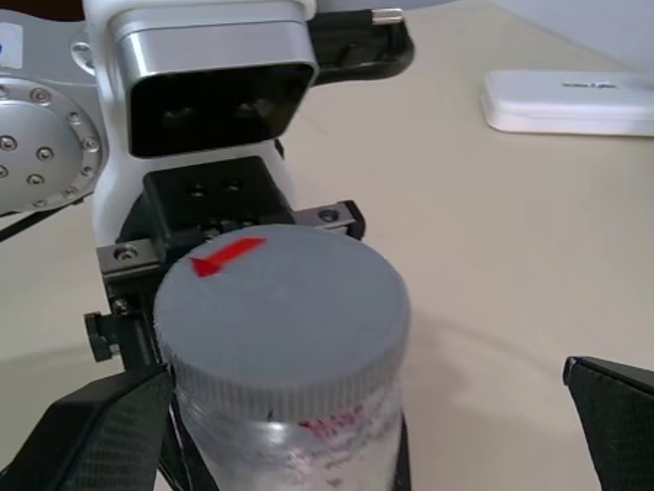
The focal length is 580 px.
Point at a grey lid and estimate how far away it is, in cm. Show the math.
Location: (289, 335)
Endpoints: (156, 315), (408, 331)
Size in the image = √((408 - 156)² + (331 - 315)²) = 253 px
Physical size ≈ 4.7 cm
Distance = focal length × physical size / size in the image = 580 × 4.7 / 253 = 10.8 cm
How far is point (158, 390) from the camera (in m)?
0.097
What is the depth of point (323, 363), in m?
0.099
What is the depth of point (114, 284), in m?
0.148
